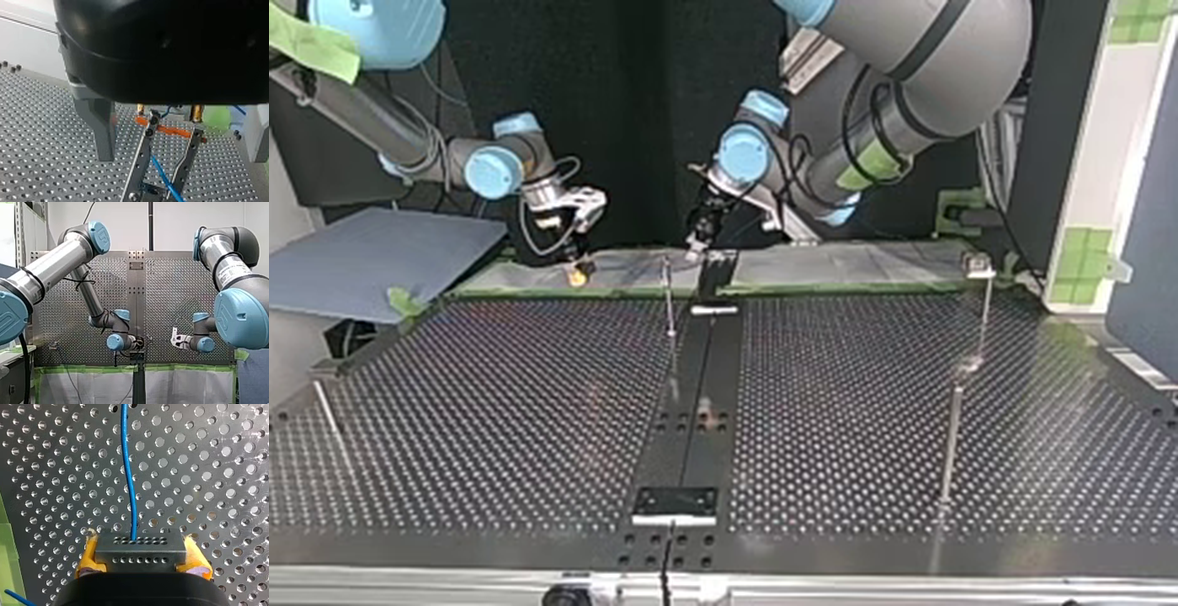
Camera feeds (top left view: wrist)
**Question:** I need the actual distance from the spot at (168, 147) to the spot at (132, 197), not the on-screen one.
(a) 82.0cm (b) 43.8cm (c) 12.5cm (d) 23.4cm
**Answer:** (b) 43.8cm

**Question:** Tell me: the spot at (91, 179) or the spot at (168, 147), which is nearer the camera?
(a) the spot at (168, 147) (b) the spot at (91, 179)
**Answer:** (b) the spot at (91, 179)

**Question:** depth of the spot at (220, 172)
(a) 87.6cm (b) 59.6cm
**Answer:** (b) 59.6cm

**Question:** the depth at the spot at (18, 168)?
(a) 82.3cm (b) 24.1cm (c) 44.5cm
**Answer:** (c) 44.5cm

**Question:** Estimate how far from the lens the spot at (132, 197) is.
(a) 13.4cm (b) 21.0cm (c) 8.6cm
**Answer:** (b) 21.0cm

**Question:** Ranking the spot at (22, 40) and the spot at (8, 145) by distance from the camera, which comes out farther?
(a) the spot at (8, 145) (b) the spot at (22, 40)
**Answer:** (b) the spot at (22, 40)

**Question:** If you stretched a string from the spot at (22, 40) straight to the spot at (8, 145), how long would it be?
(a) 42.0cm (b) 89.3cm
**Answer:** (b) 89.3cm

